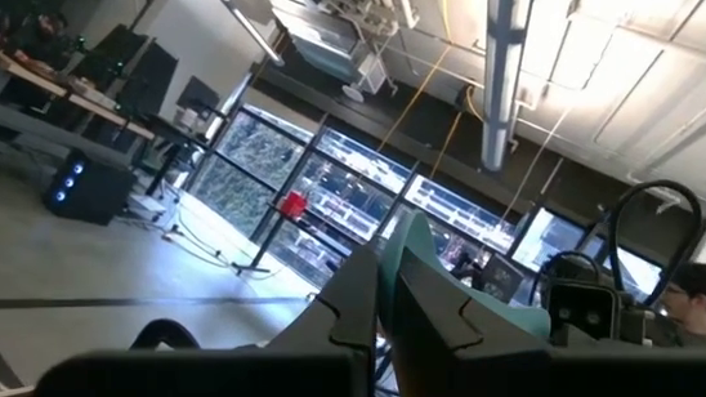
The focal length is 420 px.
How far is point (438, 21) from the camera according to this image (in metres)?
3.59

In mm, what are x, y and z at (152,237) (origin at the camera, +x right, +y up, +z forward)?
(-1828, -358, 3765)

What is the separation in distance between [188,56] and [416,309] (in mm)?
5154

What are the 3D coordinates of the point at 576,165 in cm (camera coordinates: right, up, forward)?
(223.5, 33.0, 419.2)

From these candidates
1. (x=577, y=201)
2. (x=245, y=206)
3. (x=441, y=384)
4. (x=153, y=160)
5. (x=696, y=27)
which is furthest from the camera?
(x=245, y=206)

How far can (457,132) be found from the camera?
4537mm

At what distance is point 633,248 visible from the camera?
3970mm

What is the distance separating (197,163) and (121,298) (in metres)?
2.98

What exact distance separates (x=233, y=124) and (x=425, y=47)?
102.07 inches

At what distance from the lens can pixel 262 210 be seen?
16.014ft

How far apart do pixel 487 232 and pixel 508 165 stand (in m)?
0.74

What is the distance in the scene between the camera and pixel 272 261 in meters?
4.69

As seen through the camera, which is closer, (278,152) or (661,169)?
(661,169)

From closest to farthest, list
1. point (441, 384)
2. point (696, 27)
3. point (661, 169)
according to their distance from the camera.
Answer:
point (441, 384)
point (696, 27)
point (661, 169)

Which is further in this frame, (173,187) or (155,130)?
(173,187)

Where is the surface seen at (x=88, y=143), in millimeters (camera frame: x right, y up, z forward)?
(-2130, 441, 3286)

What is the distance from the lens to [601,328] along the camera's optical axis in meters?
0.29

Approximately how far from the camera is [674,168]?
3507 millimetres

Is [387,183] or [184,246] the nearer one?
[184,246]

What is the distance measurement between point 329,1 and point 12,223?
10.034ft

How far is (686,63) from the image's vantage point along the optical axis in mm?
2628

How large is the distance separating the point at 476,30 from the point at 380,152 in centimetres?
171.7

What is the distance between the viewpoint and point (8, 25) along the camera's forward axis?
2907mm
